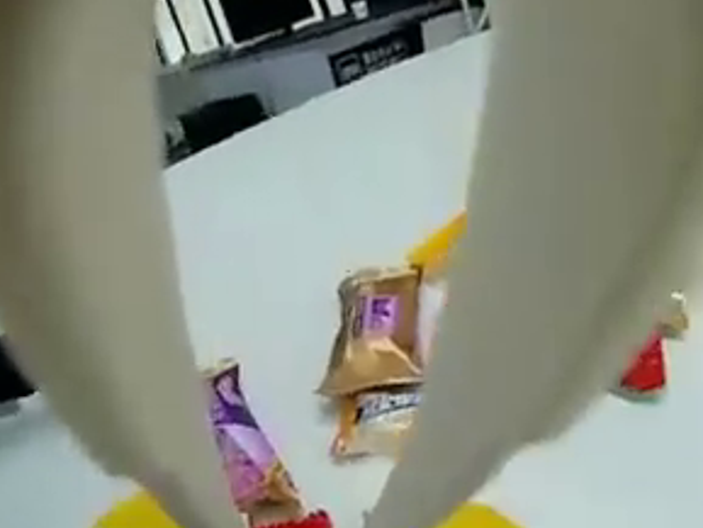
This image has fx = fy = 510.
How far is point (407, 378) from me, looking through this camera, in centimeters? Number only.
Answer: 18.0
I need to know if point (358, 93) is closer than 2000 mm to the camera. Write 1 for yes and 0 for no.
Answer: 1
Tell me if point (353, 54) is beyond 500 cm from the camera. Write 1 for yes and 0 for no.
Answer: 0
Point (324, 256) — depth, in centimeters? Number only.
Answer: 29.4
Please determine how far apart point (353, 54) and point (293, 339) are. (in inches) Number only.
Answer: 82.0
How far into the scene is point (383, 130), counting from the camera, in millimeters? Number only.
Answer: 488
